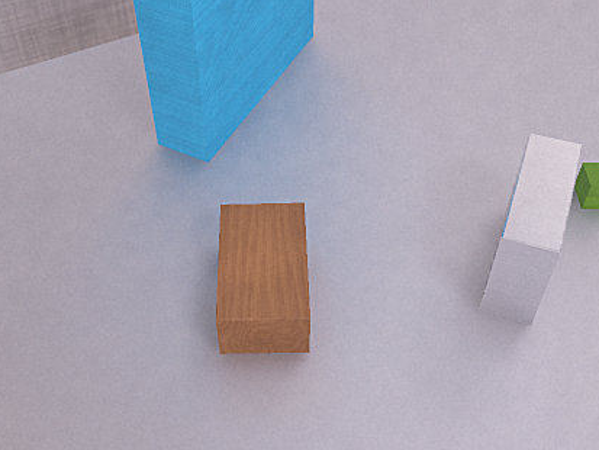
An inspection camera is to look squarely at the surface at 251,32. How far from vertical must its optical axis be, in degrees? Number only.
90
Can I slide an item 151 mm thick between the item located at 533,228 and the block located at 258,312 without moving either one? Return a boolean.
false
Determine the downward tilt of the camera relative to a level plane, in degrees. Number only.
48
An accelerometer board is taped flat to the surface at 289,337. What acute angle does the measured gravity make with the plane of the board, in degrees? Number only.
0
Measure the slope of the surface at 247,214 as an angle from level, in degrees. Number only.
0
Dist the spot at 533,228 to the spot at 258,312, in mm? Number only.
139
